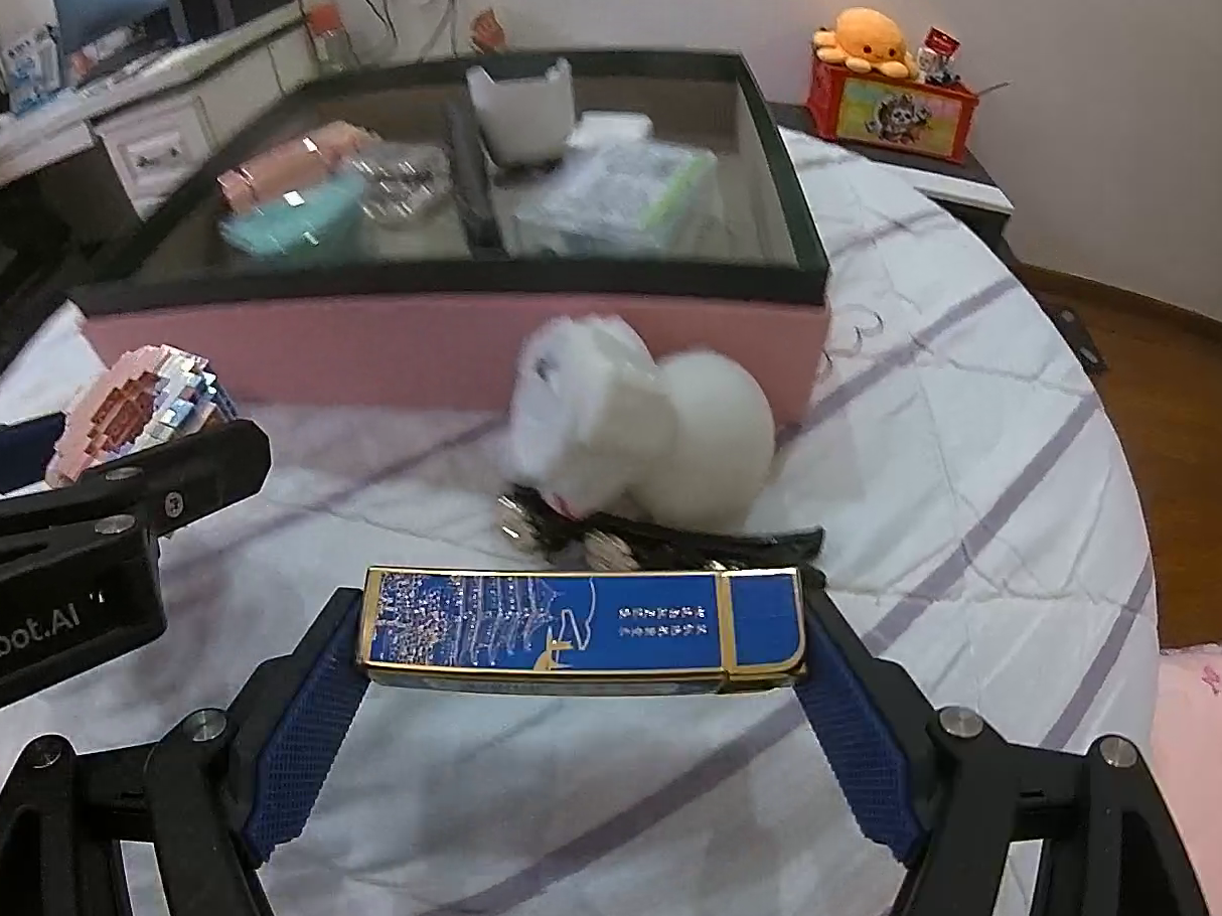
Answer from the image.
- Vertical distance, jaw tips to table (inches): 1.0
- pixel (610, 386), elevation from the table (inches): 1.9
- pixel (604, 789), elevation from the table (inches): 0.0
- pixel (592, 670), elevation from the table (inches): 1.9
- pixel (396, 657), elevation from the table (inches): 2.0
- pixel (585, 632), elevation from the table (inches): 1.9
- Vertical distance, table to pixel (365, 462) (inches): 0.0
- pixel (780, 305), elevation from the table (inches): 1.8
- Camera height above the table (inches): 5.8
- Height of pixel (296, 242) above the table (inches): 1.4
